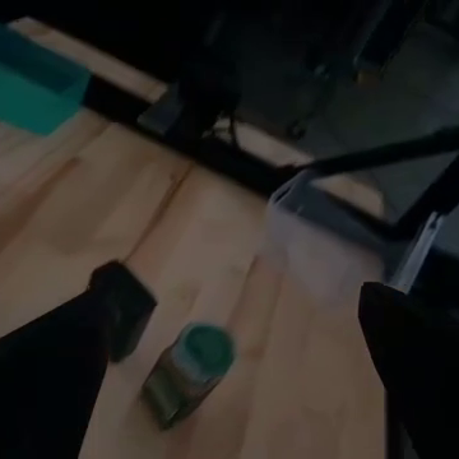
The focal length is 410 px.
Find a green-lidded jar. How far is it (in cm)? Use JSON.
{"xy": [195, 361], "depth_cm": 29.6}
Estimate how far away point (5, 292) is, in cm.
39.8
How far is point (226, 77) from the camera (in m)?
0.568
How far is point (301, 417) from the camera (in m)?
0.414
